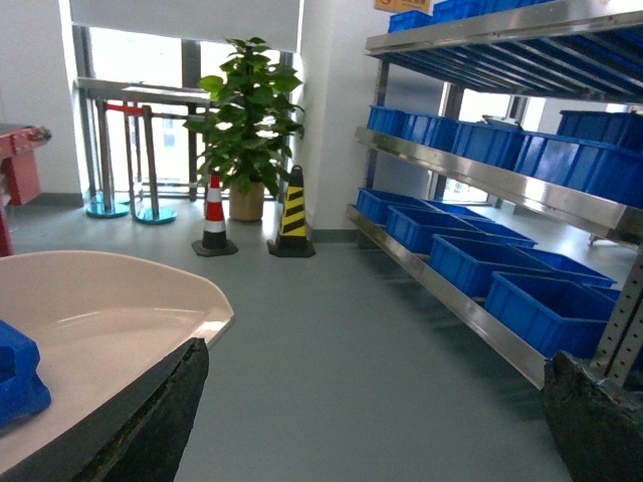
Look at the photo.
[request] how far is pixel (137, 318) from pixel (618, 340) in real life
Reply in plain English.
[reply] ~1.47 metres
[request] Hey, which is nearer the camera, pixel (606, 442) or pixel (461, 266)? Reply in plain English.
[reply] Pixel (606, 442) sits closer.
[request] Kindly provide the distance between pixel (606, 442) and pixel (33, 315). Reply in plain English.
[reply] My estimate is 0.37 metres.
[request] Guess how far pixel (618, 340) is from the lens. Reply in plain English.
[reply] Depth: 1.28 metres.
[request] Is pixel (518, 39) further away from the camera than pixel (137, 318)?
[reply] yes
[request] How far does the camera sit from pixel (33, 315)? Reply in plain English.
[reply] Depth: 0.31 metres.
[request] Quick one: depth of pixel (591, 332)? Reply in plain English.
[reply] Estimated at 1.41 metres.
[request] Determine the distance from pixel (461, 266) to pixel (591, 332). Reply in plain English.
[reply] Straight line: 0.58 metres.
